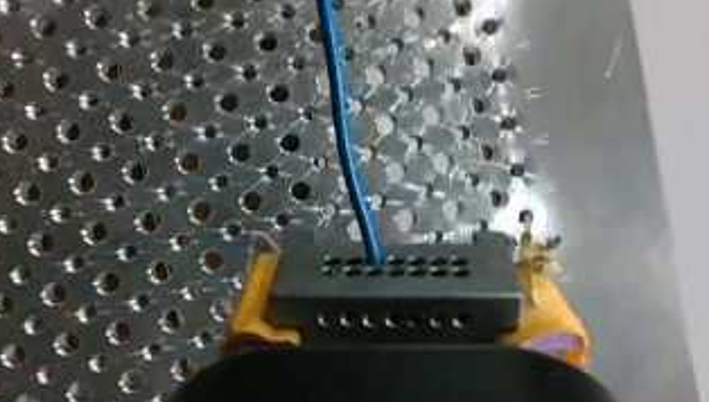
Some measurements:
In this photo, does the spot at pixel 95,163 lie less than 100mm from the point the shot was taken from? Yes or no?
no

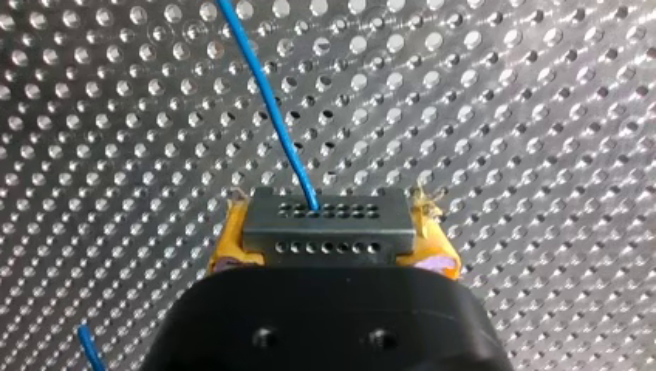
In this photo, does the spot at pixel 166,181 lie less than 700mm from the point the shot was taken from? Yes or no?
yes

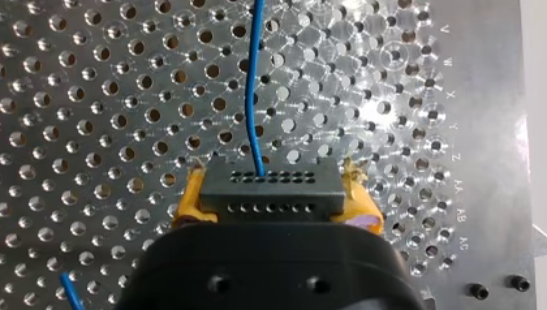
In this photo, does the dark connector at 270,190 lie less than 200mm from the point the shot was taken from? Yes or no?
yes

